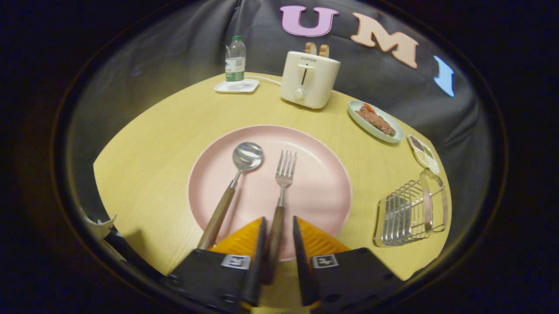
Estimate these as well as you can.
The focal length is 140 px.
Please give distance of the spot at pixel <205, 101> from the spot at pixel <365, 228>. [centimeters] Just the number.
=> 49.5
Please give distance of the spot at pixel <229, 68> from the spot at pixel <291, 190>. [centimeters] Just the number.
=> 42.1
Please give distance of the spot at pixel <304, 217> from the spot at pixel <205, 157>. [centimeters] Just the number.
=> 15.7
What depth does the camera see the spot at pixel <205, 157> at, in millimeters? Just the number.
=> 172
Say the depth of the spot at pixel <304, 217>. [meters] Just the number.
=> 0.165
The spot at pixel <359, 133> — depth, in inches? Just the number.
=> 12.3
